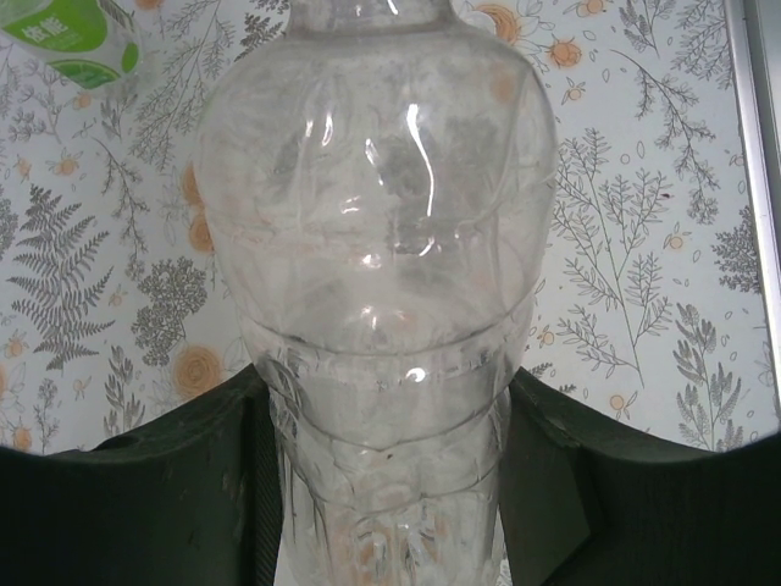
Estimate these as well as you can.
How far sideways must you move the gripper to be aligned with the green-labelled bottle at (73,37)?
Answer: Should be 21.5 cm left.
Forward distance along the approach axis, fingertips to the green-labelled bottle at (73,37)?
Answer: That'd be 25.3 cm.
